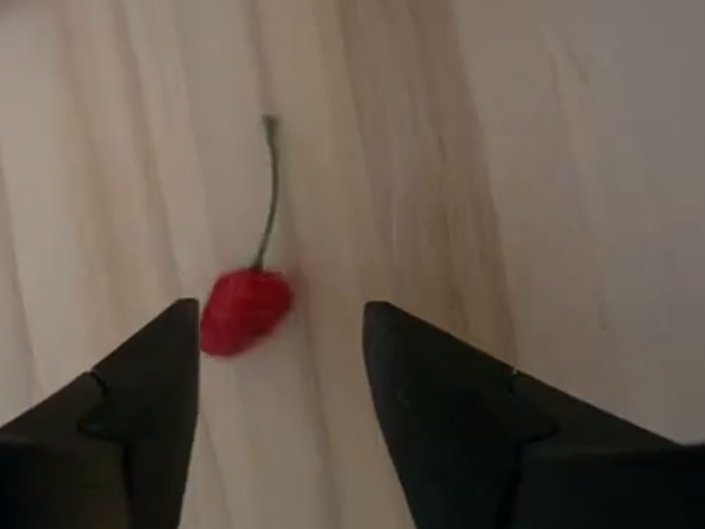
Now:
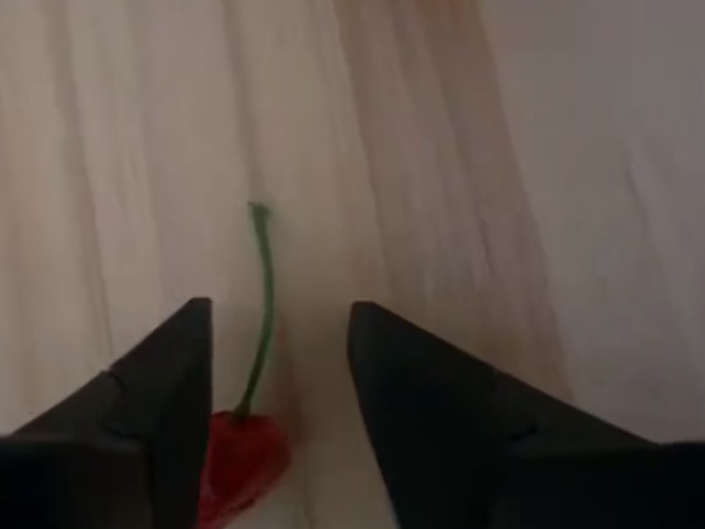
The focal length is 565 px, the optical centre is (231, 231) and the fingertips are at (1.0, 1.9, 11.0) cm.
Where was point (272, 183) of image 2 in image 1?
[279, 99]
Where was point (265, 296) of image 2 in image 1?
[275, 190]
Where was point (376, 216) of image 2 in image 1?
[358, 127]
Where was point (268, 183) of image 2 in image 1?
[277, 99]
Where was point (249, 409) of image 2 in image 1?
[262, 263]
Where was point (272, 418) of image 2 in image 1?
[281, 272]
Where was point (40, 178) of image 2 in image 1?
[110, 110]
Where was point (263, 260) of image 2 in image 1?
[273, 163]
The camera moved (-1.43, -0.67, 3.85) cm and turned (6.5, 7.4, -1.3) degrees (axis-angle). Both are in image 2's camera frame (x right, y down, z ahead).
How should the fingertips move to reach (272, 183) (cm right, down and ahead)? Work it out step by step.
In image 1: (279, 99)
Lens distortion: small
Without the rotation = (279, 99) rotated by (-6.5, -7.4, 1.3) degrees = (208, 166)
Disparity in x = 208 − 272 = -64 px
Pixels from centre = 208 − 231 = -23 px
Depth = (focal length × move right − pixels from centre × move ahead) ÷ disparity = (565 × (-1.43) − (-23) × 3.85) ÷ (-64) = (-807.95 − (-88.55)) ÷ (-64) = -719.4 ÷ (-64) = 11.2 cm
Right of the camera = (x − centre x) × depth ÷ focal length = (272 − 231) × 11.2 ÷ 565 = 0.8 cm
Down from the camera = (y − centre y) × depth ÷ focal length = (183 − 231) × 11.2 ÷ 565 = -1.0 cm
From the fingertips = (right, down, depth) − fingertips = (0.8, -1.0, 11.2) − (1.0, 1.9, 11.0) = (-0.2, -2.9, 0.2) cm
Is that point where the fingertips would close? no
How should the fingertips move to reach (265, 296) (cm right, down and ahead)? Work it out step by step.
In image 1: (275, 190)
Lens distortion: small
Without the rotation = (275, 190) rotated by (-6.5, -7.4, 1.3) degrees = (202, 254)
Disparity in x = 202 − 265 = -63 px
Pixels from centre = 202 − 231 = -29 px
Depth = (focal length × move right − pixels from centre × move ahead) ÷ disparity = (565 × (-1.43) − (-29) × 3.85) ÷ (-63) = (-807.95 − (-111.65)) ÷ (-63) = -696.3 ÷ (-63) = 11.1 cm
Right of the camera = (x − centre x) × depth ÷ focal length = (265 − 231) × 11.1 ÷ 565 = 0.7 cm
Down from the camera = (y − centre y) × depth ÷ focal length = (296 − 231) × 11.1 ÷ 565 = 1.3 cm
From the fingertips = (right, down, depth) − fingertips = (0.7, 1.3, 11.1) − (1.0, 1.9, 11.0) = (-0.3, -0.6, 0.1) cm
Is that point where the fingertips would close? yes
